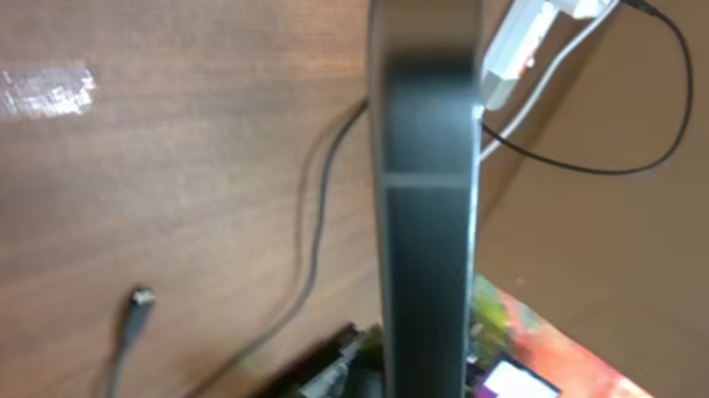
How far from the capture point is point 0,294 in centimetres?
22.6

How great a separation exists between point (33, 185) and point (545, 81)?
576mm

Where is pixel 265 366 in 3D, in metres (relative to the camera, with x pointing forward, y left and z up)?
(0.514, 0.080, -0.154)

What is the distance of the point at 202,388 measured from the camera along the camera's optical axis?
43.1 centimetres

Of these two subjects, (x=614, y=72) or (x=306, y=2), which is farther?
(x=614, y=72)

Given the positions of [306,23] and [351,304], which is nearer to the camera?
[306,23]

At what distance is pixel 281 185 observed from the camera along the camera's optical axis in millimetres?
336

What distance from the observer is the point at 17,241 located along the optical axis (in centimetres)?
21.7

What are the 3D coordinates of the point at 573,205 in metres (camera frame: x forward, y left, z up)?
(0.858, -0.353, -0.010)

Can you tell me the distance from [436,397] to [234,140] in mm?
233

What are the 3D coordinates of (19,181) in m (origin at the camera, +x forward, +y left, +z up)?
(0.202, 0.111, 0.005)

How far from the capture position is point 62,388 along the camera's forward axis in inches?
11.53

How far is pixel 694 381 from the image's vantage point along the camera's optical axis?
803 millimetres

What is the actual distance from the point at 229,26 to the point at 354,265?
0.34 meters

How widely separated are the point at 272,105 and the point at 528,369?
8.453ft

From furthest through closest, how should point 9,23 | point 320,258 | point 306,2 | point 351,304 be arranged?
1. point 351,304
2. point 320,258
3. point 306,2
4. point 9,23

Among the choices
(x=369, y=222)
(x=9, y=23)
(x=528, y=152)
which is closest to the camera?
(x=9, y=23)

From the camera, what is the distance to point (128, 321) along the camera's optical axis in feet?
0.98

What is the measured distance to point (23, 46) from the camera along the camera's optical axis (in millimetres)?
176

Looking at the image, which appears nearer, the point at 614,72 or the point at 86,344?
the point at 86,344

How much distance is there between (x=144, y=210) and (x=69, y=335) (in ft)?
0.23

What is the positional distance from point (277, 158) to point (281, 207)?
4.5 cm

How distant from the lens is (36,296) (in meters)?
0.24
